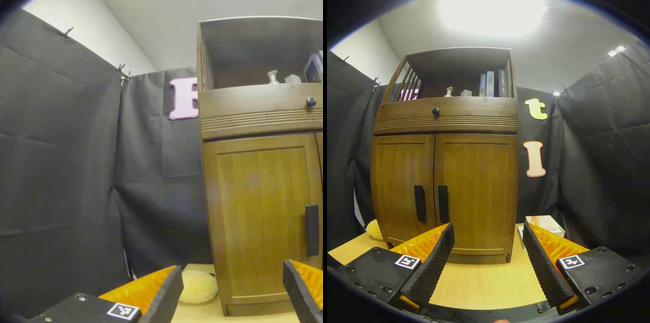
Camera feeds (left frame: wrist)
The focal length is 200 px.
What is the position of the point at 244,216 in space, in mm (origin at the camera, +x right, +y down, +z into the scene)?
(157, 124, 342)

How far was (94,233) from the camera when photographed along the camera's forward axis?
0.926 metres

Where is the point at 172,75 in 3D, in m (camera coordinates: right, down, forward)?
(0.029, -0.647, 1.210)

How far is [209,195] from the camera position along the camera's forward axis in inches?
14.86

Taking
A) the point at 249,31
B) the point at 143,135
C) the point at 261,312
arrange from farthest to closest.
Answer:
1. the point at 143,135
2. the point at 249,31
3. the point at 261,312

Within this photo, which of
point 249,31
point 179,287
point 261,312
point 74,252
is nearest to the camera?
point 179,287

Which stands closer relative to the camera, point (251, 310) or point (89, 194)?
point (251, 310)

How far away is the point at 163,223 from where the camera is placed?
1.010 m

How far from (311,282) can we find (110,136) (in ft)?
3.983

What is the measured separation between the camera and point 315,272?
3.32 inches

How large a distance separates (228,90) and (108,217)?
0.942 meters

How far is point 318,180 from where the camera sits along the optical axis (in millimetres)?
289

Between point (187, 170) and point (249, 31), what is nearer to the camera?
point (249, 31)

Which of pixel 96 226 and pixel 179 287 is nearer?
pixel 179 287

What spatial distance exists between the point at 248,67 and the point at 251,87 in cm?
45.5

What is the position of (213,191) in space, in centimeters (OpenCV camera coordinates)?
(10.2, 6.8, 37.6)

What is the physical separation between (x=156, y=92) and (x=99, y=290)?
1.325 m

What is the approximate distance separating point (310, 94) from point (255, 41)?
0.450 meters

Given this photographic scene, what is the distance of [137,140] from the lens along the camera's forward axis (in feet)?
3.766

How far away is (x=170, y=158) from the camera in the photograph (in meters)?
1.053

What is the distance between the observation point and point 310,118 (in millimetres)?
317

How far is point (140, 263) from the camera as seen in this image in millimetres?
1031

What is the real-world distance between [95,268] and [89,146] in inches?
28.17
